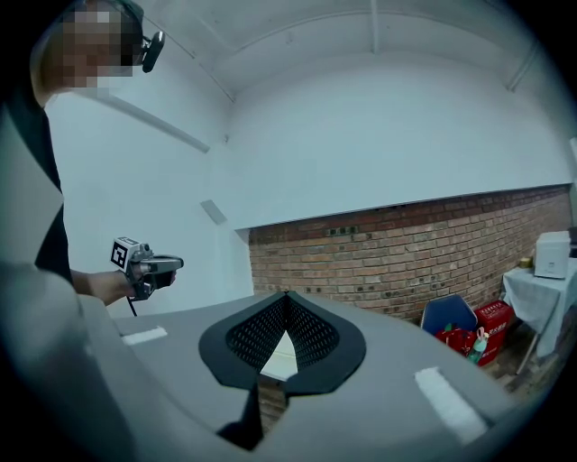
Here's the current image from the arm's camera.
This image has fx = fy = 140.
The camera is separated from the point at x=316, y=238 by 97cm.
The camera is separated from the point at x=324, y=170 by 82cm.
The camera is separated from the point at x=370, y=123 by 70cm.
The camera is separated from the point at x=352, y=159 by 75cm.
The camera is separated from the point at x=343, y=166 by 77cm.
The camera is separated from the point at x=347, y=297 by 85cm.
